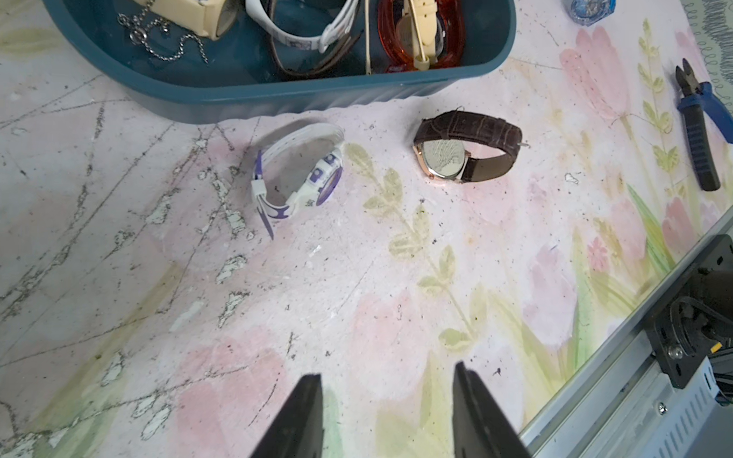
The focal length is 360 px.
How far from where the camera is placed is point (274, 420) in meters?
0.083

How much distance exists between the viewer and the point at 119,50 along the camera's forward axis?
0.188m

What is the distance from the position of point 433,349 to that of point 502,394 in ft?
0.221

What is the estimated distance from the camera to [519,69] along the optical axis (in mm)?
311

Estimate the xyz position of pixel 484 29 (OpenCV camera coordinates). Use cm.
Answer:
(8.4, -13.3, 24.0)

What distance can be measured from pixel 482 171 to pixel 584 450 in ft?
0.737

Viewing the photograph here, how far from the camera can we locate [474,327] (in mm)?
268

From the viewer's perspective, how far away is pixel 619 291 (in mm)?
335

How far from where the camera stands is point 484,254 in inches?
10.92

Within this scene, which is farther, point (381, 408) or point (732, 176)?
point (732, 176)

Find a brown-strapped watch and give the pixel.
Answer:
(465,148)

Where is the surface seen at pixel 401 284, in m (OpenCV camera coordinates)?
(0.024, 0.034, 0.248)

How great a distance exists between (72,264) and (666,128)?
0.553 metres

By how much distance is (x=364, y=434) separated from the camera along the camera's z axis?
23.0 cm

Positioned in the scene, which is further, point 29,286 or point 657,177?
point 657,177

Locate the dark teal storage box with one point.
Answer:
(326, 99)

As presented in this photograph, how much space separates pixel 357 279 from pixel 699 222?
17.13 inches

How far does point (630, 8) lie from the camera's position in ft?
1.297

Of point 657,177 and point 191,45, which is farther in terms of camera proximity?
point 657,177
